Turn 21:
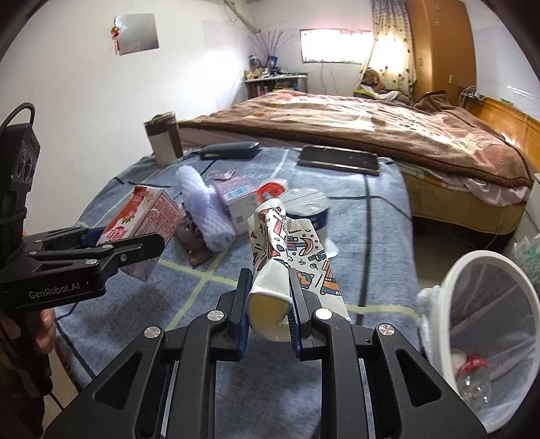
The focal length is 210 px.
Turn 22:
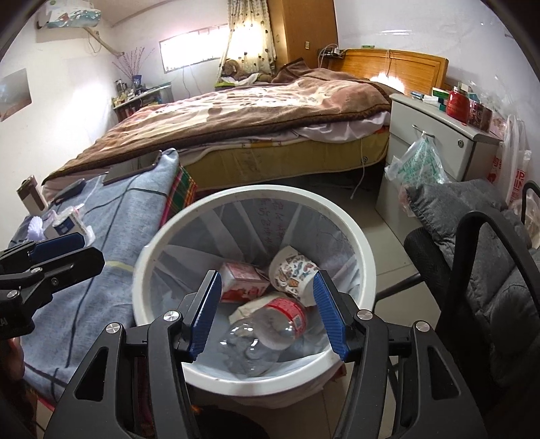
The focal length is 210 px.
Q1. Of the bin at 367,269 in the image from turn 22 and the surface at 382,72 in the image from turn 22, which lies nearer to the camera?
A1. The bin at 367,269 in the image from turn 22

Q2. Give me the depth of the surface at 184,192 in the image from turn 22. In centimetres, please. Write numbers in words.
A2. Forty-seven centimetres

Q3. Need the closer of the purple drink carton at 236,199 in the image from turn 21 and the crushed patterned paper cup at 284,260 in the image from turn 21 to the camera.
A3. The crushed patterned paper cup

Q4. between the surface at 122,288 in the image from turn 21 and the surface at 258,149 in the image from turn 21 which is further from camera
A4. The surface at 258,149 in the image from turn 21

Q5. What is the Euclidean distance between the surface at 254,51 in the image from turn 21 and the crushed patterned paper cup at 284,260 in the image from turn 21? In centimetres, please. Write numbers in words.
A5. Three hundred eleven centimetres

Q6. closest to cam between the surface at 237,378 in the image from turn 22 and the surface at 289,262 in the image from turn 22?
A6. The surface at 237,378 in the image from turn 22

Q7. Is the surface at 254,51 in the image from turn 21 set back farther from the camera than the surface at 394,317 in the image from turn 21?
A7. Yes

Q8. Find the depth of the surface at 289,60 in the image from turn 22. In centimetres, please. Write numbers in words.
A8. One hundred fifty-eight centimetres

